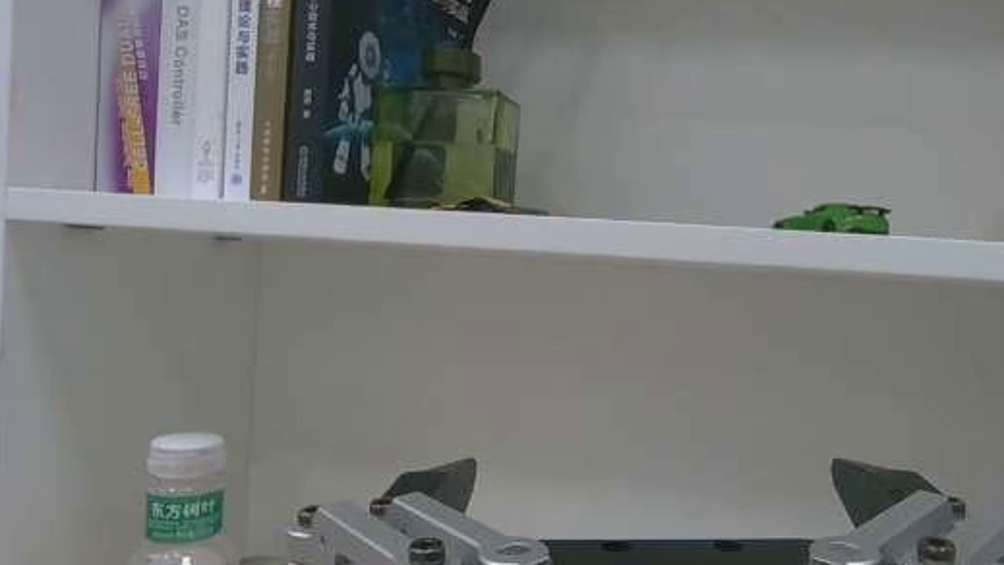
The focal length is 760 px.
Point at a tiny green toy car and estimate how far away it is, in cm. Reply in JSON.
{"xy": [821, 215], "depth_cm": 44.8}
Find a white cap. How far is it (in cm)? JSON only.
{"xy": [180, 457], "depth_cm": 43.7}
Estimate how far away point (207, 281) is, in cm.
59.5
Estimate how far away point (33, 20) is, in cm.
43.5
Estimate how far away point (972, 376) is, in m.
0.577
